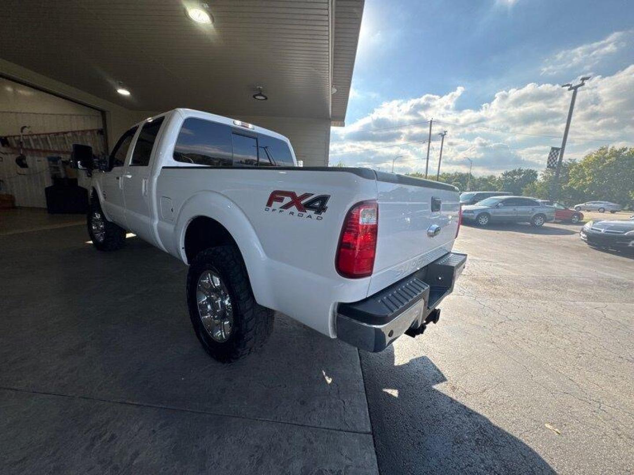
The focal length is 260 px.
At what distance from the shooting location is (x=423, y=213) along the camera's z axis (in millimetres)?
1919

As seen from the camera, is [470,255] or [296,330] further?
[470,255]

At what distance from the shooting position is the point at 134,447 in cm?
147

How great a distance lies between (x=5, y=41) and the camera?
19.5 feet

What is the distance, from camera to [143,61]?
657 centimetres

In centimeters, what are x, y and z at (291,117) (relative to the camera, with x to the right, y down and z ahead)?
(-107, -508, 1112)

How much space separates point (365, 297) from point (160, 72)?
8776mm

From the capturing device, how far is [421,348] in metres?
2.61

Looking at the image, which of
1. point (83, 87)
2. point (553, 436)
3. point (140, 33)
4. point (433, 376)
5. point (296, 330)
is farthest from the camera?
point (83, 87)

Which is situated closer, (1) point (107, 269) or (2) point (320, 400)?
(2) point (320, 400)

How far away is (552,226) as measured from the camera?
14.7m

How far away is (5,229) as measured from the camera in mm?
6613

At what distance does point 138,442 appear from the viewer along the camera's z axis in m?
1.50

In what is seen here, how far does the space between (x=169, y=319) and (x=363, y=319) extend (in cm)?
234

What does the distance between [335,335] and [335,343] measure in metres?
1.23

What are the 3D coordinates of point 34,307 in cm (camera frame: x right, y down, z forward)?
(-310, 77, 289)

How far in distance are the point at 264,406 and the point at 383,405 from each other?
33.1 inches

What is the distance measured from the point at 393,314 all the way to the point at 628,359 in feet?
10.0

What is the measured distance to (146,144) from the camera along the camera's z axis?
3.11 metres

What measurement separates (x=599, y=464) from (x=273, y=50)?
7.32 m

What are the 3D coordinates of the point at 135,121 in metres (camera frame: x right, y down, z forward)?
(-8.05, -5.18, 11.71)

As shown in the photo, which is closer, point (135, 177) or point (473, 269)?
point (135, 177)

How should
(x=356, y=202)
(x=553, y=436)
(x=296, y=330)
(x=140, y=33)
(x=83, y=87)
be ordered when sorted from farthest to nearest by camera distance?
1. (x=83, y=87)
2. (x=140, y=33)
3. (x=296, y=330)
4. (x=553, y=436)
5. (x=356, y=202)
